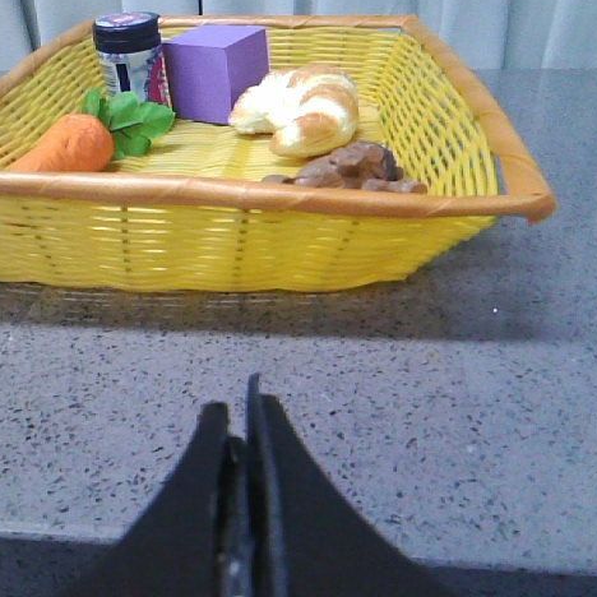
Prompt: Can you estimate how wide the dark-lidded jar at (125, 36) actually is?
Response: Approx. 1.8 in

Prompt: How far apart are the purple block at (213, 61) and the yellow basket at (179, 217) in real space, point to point?
Response: Approx. 10.9 in

